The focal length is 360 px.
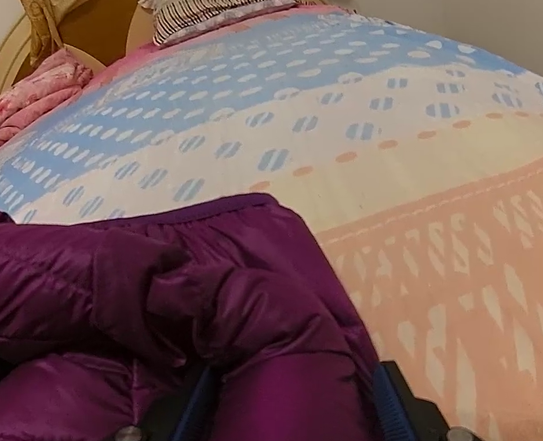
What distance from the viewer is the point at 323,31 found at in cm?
66.0

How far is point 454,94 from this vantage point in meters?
0.302

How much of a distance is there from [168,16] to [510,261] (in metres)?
1.438

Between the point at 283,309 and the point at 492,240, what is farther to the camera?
the point at 492,240

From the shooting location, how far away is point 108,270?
97 millimetres

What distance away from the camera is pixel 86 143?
48.7cm

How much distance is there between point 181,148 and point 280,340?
0.927ft

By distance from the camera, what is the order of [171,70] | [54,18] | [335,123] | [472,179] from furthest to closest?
[54,18], [171,70], [335,123], [472,179]

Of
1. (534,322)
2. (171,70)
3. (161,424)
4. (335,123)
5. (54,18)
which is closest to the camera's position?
(161,424)

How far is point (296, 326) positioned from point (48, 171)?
50.8cm

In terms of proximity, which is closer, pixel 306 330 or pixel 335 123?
pixel 306 330

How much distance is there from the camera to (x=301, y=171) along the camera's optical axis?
0.831 ft

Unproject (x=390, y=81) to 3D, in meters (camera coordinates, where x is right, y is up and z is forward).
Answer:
(0.128, 0.158, 0.357)

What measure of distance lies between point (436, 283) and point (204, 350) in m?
0.111

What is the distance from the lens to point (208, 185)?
267mm

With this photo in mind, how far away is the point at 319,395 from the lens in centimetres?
8.5

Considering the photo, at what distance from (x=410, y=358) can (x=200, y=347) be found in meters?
0.083

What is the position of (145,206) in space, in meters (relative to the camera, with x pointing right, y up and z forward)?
(-0.100, 0.013, 0.271)

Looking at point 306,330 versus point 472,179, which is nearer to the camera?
point 306,330

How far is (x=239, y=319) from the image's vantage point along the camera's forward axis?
0.099m

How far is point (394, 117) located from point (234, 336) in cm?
25.3

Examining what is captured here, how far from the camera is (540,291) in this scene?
0.126m

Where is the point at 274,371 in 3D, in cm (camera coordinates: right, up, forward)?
(0.1, -4.2, 9.2)
